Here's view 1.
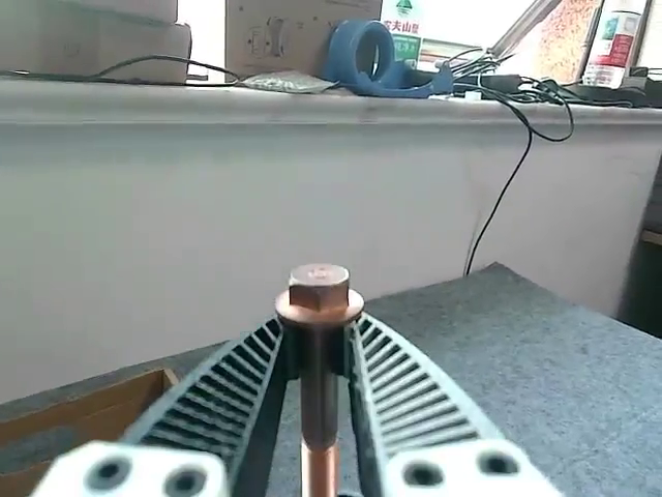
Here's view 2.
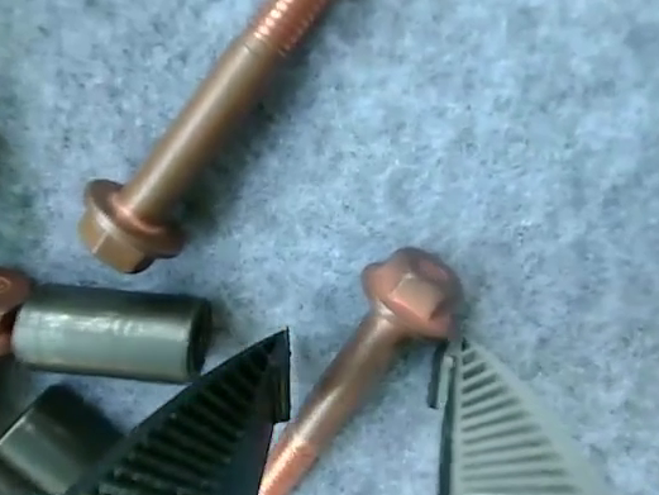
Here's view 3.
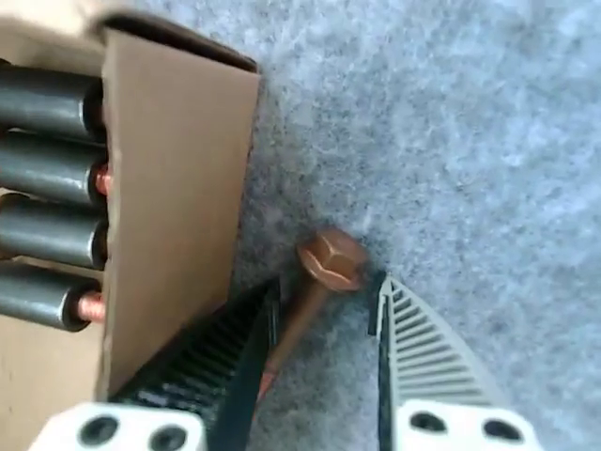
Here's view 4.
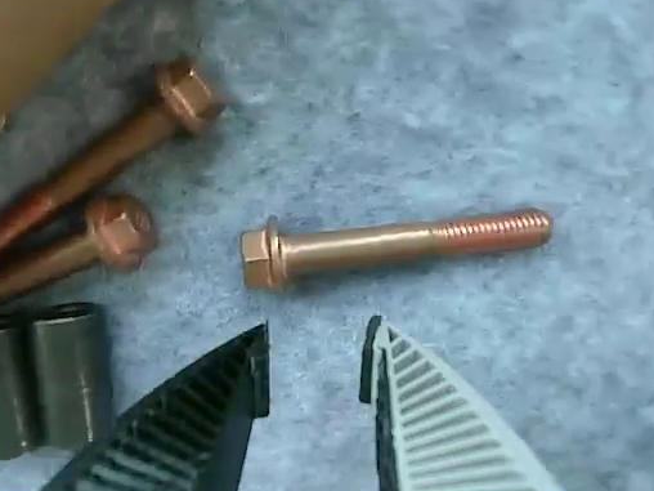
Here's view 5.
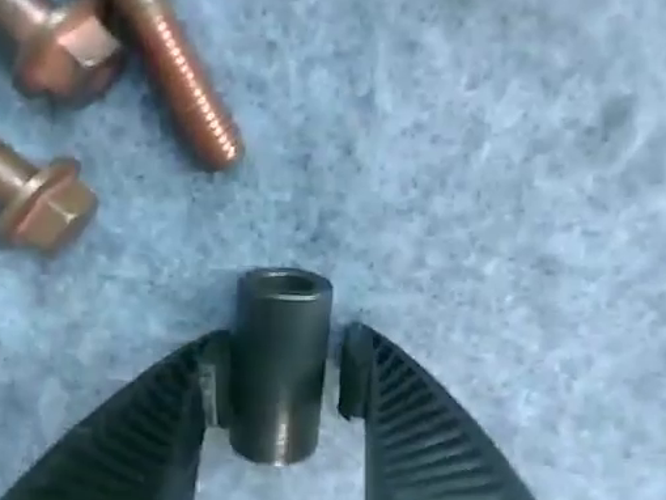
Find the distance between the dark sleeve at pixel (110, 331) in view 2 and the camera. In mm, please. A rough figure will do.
106
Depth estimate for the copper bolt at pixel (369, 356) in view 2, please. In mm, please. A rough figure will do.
112
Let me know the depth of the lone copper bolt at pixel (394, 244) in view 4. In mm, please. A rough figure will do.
137
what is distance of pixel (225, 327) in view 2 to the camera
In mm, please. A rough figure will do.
120
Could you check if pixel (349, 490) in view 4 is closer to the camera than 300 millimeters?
Yes
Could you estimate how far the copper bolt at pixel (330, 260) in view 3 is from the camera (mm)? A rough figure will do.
103
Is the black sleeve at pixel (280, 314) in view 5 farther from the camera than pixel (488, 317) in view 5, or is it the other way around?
pixel (488, 317) in view 5
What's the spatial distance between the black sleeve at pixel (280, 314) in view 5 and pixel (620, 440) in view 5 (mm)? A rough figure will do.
86
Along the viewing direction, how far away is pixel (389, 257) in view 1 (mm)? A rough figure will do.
604
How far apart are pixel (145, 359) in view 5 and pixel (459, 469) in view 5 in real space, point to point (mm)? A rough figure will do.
65
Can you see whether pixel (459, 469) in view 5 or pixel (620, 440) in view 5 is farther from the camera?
pixel (620, 440) in view 5
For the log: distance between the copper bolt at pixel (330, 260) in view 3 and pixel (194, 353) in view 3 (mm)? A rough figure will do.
37
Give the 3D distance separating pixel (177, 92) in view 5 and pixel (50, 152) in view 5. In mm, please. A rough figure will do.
27
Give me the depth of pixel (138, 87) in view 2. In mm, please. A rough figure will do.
104
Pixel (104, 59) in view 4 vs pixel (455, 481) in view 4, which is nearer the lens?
pixel (455, 481) in view 4
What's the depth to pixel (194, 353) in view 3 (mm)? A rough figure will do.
93
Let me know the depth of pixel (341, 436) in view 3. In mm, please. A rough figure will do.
130
